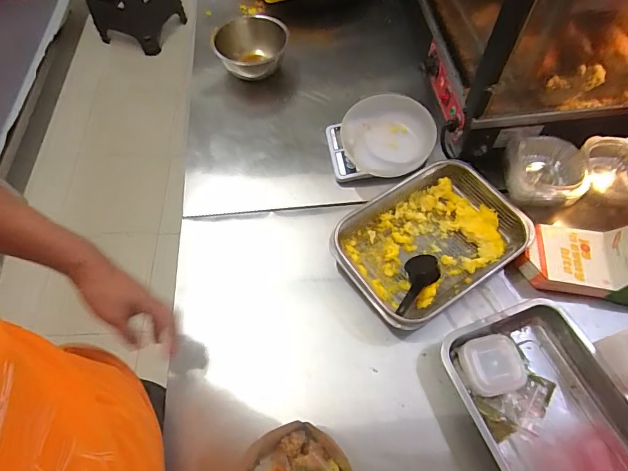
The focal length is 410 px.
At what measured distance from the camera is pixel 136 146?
7.535 ft

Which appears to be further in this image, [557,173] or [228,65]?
[228,65]

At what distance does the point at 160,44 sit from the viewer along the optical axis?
2.166 meters

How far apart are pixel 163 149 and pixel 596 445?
226.6 centimetres

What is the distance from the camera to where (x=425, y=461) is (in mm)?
586

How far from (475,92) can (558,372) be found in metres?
0.462

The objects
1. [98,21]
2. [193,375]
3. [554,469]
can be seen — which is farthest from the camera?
[98,21]

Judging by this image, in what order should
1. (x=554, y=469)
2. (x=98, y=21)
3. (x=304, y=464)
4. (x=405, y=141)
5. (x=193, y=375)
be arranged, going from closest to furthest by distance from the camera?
(x=304, y=464), (x=554, y=469), (x=193, y=375), (x=405, y=141), (x=98, y=21)

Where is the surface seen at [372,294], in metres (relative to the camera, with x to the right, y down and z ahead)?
(0.093, 0.093, 0.651)

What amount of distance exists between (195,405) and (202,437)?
0.168ft

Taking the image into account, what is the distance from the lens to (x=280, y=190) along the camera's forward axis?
2.681ft

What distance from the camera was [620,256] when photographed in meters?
0.659

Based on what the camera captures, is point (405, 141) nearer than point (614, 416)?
No

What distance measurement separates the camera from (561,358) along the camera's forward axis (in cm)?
63.5

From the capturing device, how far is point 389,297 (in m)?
0.679

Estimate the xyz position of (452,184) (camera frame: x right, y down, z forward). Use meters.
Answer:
(0.258, -0.095, 0.763)

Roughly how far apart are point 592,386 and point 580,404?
0.032 metres

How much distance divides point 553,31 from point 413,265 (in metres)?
0.406

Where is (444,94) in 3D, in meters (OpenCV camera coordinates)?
(0.262, -0.283, 0.824)

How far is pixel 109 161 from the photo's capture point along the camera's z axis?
2273 mm

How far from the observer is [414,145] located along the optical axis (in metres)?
0.775

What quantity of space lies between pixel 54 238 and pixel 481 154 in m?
0.704

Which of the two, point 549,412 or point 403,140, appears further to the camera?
point 403,140
